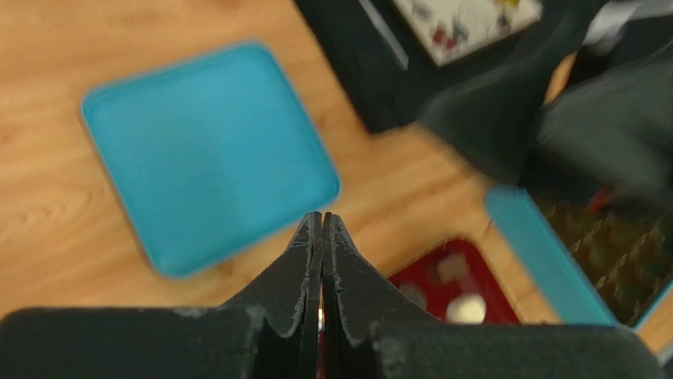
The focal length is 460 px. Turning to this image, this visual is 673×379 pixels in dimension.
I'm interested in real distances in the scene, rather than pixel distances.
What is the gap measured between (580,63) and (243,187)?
290 millimetres

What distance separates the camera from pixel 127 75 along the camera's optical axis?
0.424 metres

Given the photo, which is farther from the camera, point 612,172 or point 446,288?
point 446,288

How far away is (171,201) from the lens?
399 millimetres

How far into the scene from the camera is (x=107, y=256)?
37.2 centimetres

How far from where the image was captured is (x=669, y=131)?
0.177 meters

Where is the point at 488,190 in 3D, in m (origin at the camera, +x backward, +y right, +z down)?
(-0.514, 0.167, 0.001)

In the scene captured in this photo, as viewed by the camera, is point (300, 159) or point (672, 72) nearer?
point (672, 72)

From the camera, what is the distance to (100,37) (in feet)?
1.399

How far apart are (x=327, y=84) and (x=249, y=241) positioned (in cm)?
19.0

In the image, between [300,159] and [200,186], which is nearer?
[200,186]

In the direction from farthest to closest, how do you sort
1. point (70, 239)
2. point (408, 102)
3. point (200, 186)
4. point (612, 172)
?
point (408, 102) → point (200, 186) → point (70, 239) → point (612, 172)

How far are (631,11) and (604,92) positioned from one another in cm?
9.6

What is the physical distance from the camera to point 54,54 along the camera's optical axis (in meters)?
0.408

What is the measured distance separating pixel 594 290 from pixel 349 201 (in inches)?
9.88

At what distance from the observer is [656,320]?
53.5 centimetres

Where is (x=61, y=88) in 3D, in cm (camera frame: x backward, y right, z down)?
(-40.1, -24.6, -9.0)

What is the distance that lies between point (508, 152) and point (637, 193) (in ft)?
0.226

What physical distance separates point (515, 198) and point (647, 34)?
0.932ft

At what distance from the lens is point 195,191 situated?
408mm

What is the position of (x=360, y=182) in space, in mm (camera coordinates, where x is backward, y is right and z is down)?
(-468, 23, -7)

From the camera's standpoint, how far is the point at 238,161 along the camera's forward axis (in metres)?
0.430

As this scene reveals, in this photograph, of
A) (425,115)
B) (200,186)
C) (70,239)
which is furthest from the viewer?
(200,186)
